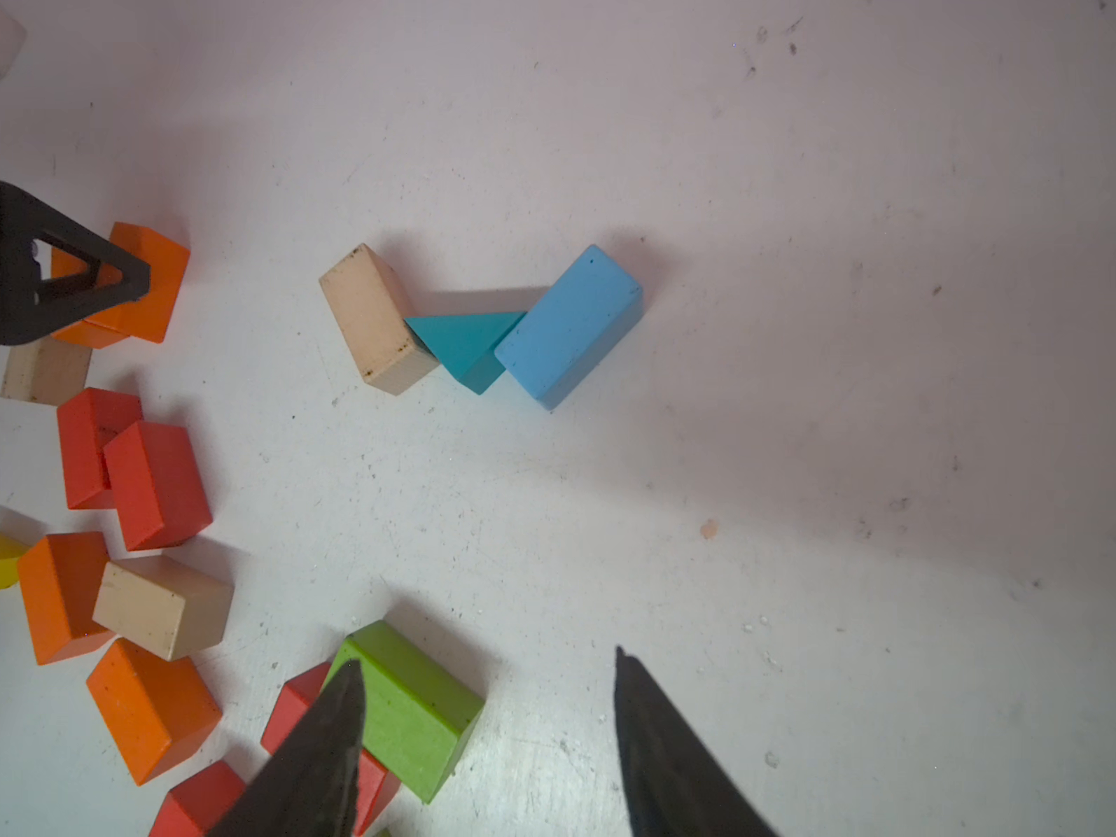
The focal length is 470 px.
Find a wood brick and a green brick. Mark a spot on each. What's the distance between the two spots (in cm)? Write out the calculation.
Wood brick: at (377, 317), depth ≈ 21.6 cm
Green brick: at (419, 709), depth ≈ 18.5 cm
Gap across the image ≈ 15.2 cm
Depth gap = 21.6 - 18.5 = 3.1 cm
Total distance = √(gap across the image² + depth gap²) = √(15.2² + 3.1²) = 15.5 cm
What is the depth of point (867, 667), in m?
0.17
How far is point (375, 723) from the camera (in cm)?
19.1
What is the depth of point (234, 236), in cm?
29.3
